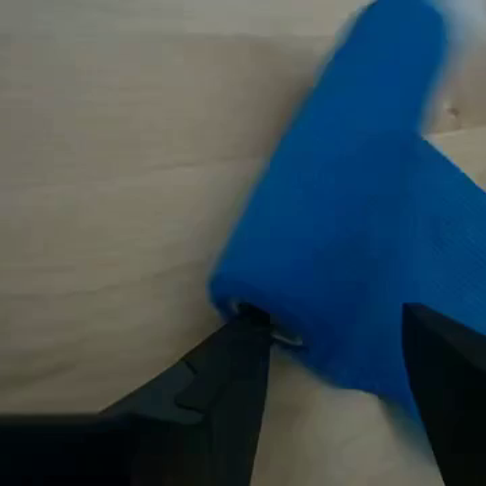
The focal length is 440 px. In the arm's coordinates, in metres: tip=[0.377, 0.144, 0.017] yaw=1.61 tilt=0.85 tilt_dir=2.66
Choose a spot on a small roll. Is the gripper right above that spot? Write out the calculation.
Small roll: at (326, 257)
Going straight down, the gripper lands at: (324, 326)
Offset right in the picture ~ -0.001 m
Offset up in the picture ~ 0.018 m
Picture right, in the arm's axes = (cos(yaw), sin(yaw)) = (cos(1.61), sin(1.61)) = (-0.039, 0.999)
Picture up, in the arm's axes = (-sin(yaw), cos(yaw)) = (-0.999, -0.039)
Move = offset right * picture right + offset up * picture up = -0.001 * (-0.039, 0.999) + 0.018 * (-0.999, -0.039) = (-0.018, -0.002) m
Target = tip + move = (0.377, 0.144) + (-0.018, -0.002) = (0.359, 0.142) m
Length of the move = sqrt((-0.018)**2 + (-0.002)**2) = 0.018 m
Lined up (within 0.02 m)? 0.018 < 0.02, so yes
